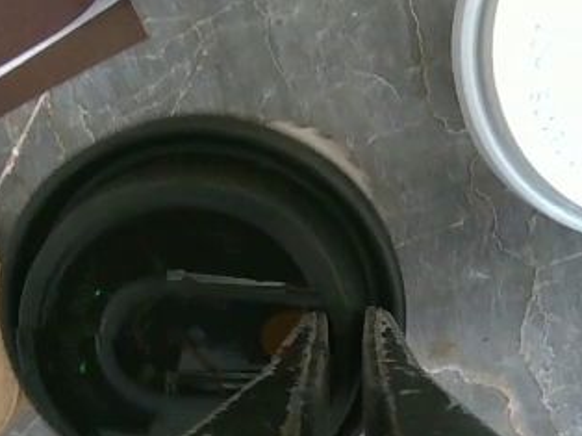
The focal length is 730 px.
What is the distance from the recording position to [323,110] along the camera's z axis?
0.26 m

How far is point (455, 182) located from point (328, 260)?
0.13m

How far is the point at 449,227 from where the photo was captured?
26.1 cm

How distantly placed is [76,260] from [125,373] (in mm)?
25

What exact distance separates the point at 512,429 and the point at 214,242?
7.05 inches

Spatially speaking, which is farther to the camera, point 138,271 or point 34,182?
point 34,182

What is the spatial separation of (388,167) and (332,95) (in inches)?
1.27

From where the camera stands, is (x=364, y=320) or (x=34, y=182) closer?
(x=364, y=320)

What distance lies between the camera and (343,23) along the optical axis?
9.91 inches

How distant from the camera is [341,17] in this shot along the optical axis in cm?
25.1

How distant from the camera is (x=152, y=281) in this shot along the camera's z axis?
0.15 metres

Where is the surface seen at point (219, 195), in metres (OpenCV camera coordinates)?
(-0.013, -0.004, 0.142)

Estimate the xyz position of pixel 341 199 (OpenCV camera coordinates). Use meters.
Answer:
(0.011, -0.004, 0.150)

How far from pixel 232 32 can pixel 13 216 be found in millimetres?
111

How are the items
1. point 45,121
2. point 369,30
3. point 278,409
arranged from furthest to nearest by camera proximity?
point 45,121
point 369,30
point 278,409

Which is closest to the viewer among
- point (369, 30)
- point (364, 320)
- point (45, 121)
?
point (364, 320)

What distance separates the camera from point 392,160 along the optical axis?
25.9 cm

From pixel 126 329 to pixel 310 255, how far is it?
0.04m

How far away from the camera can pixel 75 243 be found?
14.4 centimetres

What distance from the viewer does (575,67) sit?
14.6 cm

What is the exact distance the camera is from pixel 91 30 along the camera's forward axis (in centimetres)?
26.6

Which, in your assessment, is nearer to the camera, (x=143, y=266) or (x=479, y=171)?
(x=143, y=266)

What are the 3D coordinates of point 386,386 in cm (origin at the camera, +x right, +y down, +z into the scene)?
(1.3, 2.4, 10.0)
